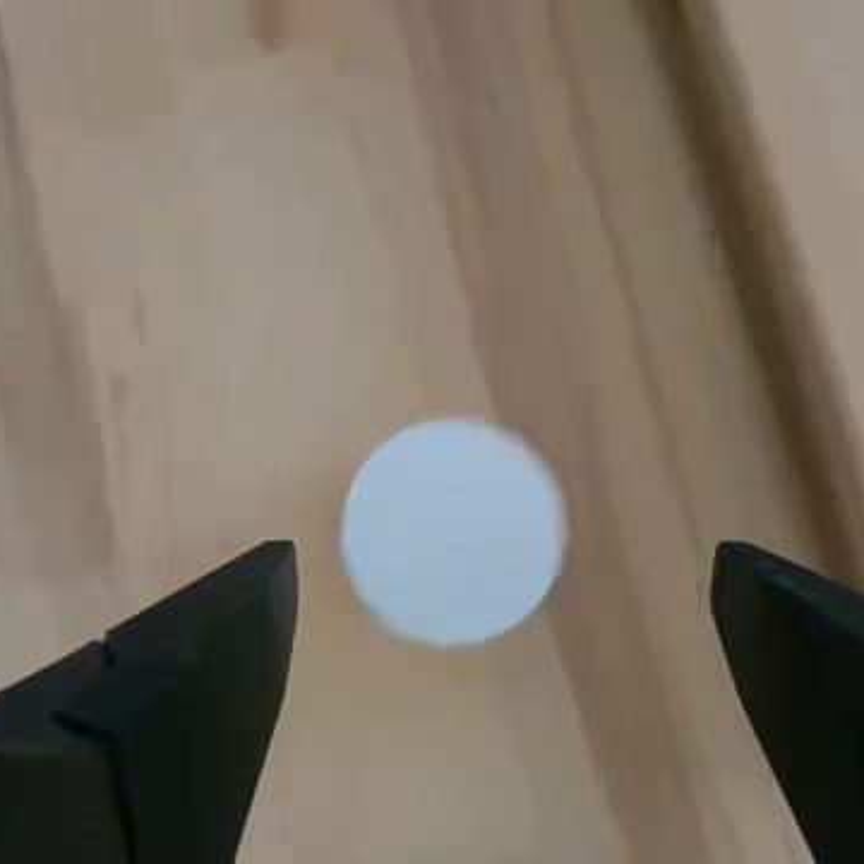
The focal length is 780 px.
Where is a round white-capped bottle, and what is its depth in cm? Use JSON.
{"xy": [452, 529], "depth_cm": 15.3}
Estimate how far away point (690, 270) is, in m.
0.243
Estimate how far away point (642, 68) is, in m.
0.249
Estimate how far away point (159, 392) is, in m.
0.213
